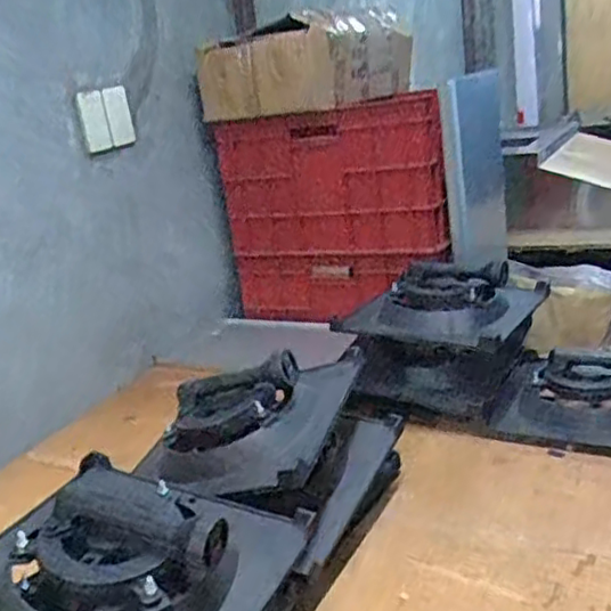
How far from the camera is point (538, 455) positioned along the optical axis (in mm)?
1094

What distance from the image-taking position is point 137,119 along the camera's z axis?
1.567m

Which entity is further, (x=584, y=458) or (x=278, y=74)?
(x=278, y=74)

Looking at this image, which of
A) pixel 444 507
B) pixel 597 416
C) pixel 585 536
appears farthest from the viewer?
pixel 597 416

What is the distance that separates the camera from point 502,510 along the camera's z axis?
0.993 metres

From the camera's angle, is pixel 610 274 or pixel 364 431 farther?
pixel 610 274

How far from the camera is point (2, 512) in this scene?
42.31 inches

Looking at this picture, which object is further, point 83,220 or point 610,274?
point 610,274

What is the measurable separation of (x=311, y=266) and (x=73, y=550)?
1.158 metres

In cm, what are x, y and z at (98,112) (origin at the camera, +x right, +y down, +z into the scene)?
(-41.7, -38.9, 145.5)

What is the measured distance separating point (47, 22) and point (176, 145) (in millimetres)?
421

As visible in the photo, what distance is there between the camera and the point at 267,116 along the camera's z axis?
164.4 cm

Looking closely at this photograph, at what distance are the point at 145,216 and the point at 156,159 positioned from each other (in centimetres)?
13.4

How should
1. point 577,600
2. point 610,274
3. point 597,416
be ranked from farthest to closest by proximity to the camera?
1. point 610,274
2. point 597,416
3. point 577,600

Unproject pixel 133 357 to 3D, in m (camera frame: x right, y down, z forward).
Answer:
(-0.368, 0.111, 1.550)

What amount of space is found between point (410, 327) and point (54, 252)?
27.68 inches

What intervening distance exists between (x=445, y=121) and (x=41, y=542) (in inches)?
44.86

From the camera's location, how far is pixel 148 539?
654 mm

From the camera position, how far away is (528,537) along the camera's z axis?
918 mm

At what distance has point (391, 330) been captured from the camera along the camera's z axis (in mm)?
1205

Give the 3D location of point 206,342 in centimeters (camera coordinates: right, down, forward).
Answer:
(-23.4, 8.8, 171.7)

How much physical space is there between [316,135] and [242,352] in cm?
54.6

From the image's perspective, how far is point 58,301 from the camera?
141.1cm
